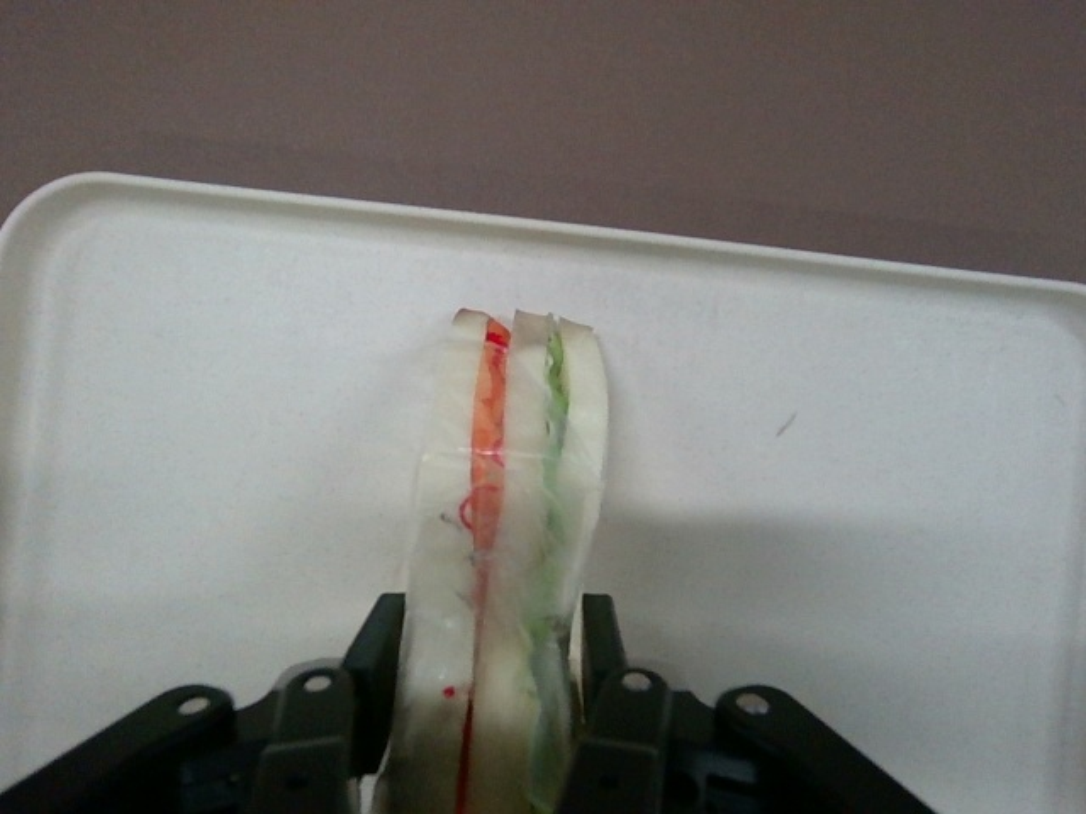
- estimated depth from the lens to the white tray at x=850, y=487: 8.8 inches.
